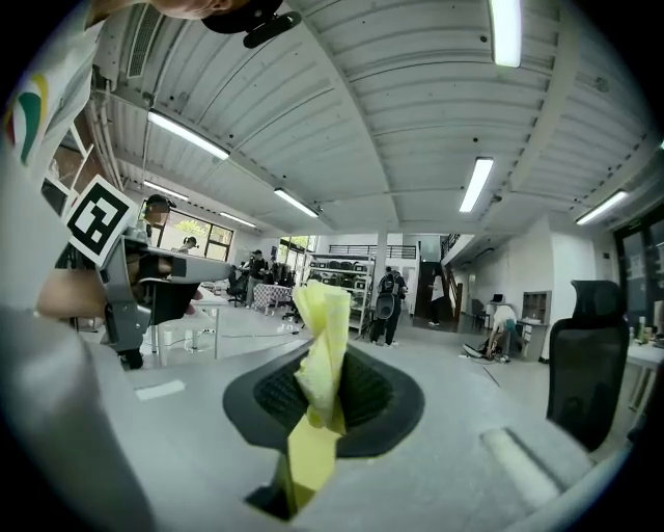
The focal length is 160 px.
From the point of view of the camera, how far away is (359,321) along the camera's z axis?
3585 mm

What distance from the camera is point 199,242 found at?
4379 millimetres

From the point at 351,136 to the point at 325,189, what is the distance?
1329 millimetres

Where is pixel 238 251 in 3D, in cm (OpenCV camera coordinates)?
(-327.5, -35.9, 512.1)

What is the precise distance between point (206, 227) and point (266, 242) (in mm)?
2218

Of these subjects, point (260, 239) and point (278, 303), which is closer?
point (278, 303)

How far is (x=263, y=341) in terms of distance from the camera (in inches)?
85.86

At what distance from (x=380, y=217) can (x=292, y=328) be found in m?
3.25

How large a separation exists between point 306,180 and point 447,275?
549.0 cm

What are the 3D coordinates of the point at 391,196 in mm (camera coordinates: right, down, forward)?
(1096, -1148, 2525)

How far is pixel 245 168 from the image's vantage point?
214.1 cm

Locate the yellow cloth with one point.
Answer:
(320, 365)

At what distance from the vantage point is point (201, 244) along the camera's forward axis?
175.31 inches

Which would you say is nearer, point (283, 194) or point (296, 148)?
point (296, 148)

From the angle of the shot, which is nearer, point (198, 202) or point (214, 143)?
point (214, 143)

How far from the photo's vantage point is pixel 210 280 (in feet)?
0.52

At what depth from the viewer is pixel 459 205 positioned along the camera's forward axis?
240.9 centimetres

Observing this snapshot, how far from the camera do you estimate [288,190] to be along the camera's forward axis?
9.938ft
